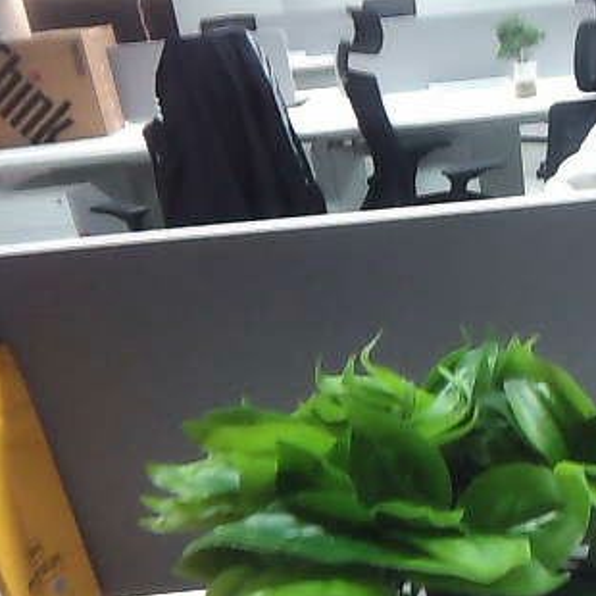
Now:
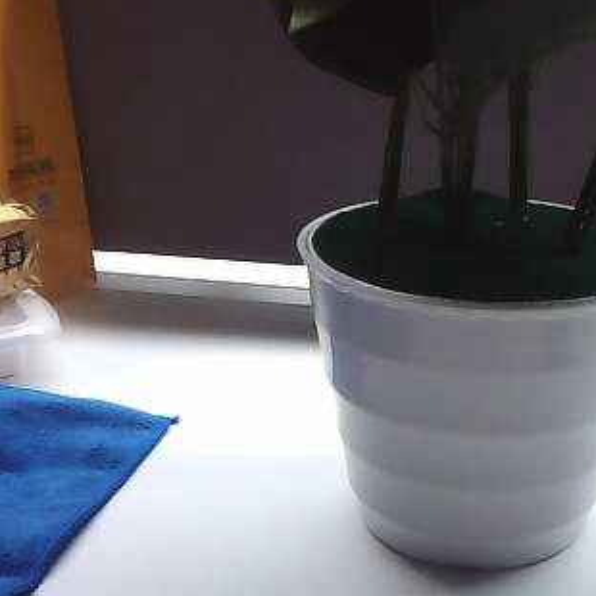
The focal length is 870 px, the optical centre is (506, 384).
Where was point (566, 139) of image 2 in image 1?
hidden
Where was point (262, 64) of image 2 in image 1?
hidden
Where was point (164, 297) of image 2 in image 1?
out of view
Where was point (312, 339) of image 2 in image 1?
out of view
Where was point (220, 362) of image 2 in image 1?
out of view
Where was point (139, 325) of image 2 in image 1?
out of view
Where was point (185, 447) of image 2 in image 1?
out of view
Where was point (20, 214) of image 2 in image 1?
out of view
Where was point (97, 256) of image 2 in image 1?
out of view
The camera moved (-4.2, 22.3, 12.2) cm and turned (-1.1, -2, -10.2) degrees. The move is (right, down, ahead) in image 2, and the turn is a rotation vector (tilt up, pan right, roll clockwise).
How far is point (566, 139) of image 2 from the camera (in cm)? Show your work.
Same point in image 1: hidden, so can't triangulate
Estimated depth ≈ 60.8 cm
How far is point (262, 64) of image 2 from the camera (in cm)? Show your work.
Same point in image 1: hidden, so can't triangulate
Estimated depth ≈ 62.0 cm
